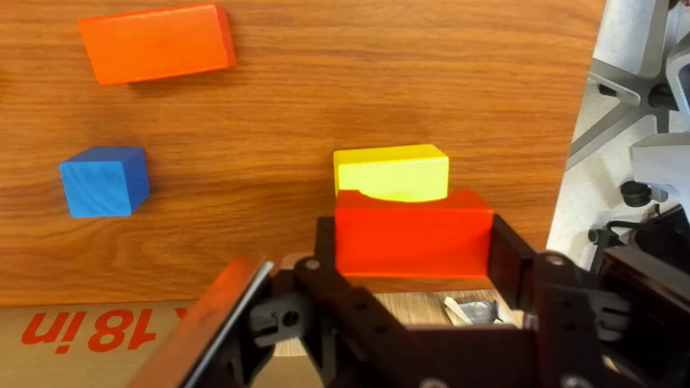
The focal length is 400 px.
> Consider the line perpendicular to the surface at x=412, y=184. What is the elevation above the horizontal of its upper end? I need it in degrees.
84 degrees
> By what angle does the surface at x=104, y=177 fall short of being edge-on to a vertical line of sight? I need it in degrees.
88 degrees
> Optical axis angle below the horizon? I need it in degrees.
68 degrees
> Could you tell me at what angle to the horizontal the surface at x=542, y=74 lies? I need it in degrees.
0 degrees
